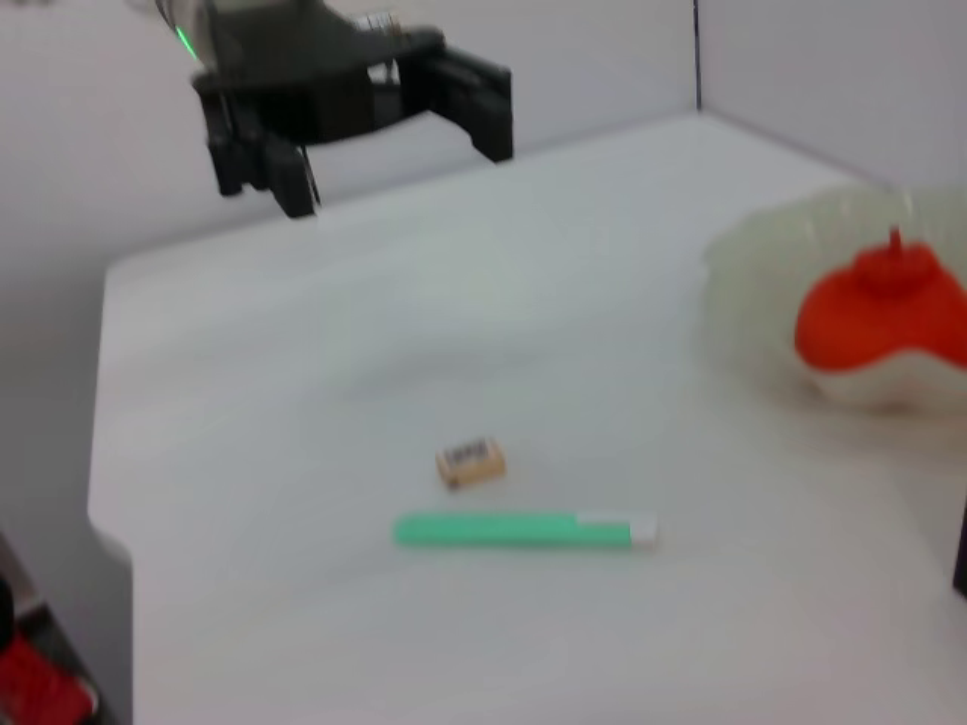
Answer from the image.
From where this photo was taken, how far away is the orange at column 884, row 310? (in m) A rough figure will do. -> Roughly 0.46 metres from the viewpoint.
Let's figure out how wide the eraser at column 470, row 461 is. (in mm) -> 21 millimetres
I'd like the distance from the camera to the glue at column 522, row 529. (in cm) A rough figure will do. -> 43 centimetres or so.
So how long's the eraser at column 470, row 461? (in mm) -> Roughly 36 millimetres at its longest.
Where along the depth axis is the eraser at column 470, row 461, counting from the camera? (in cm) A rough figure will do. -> The eraser at column 470, row 461 sits about 47 centimetres away.
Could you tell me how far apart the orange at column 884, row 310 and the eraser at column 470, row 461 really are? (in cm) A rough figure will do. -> About 22 centimetres, straight-line.
